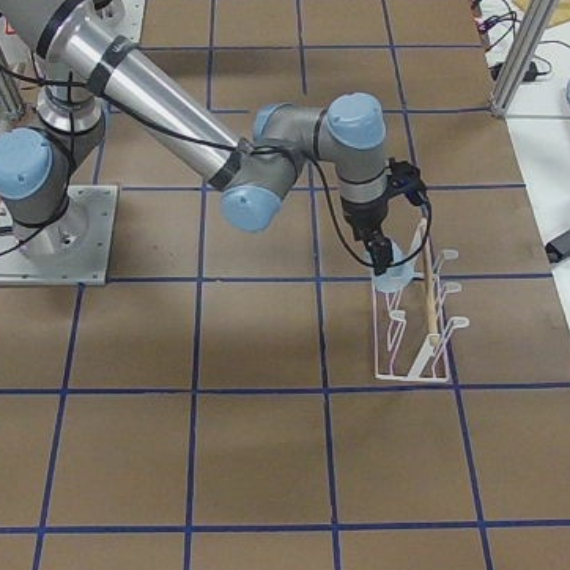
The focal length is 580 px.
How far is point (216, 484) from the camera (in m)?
0.981
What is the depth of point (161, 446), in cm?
101.3
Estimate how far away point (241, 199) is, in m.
0.773
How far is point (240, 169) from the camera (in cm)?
77.4
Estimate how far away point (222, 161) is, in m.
0.769
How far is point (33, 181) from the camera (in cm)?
102.9
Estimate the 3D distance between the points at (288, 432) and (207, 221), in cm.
49.3
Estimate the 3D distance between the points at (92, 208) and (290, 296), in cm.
47.2
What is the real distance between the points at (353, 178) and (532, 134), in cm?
87.4
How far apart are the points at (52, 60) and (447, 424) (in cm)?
84.3
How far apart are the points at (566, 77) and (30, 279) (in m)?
1.469
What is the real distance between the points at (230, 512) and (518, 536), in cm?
46.5
